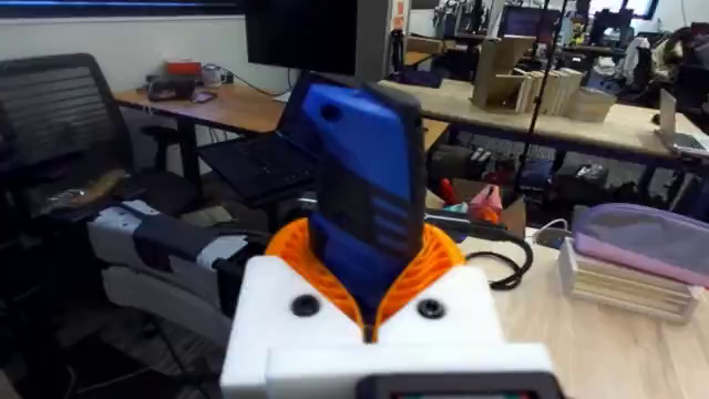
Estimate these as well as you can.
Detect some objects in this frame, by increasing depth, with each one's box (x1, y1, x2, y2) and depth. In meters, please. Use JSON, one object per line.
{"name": "purple mesh pouch", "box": [573, 204, 709, 287], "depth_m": 0.653}
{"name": "wooden organizer", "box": [558, 238, 703, 324], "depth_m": 0.683}
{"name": "black laptop", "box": [197, 72, 343, 206], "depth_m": 0.961}
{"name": "cardboard box", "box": [452, 178, 526, 238], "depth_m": 1.000}
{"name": "black office chair", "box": [0, 54, 196, 215], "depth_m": 1.571}
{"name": "silver laptop", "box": [658, 90, 709, 157], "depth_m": 1.807}
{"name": "black monitor", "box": [246, 0, 358, 75], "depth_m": 1.824}
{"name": "red box", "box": [165, 60, 202, 75], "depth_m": 2.027}
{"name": "cardboard box", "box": [405, 37, 444, 54], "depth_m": 3.717}
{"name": "black monitor", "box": [499, 6, 561, 44], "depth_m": 4.050}

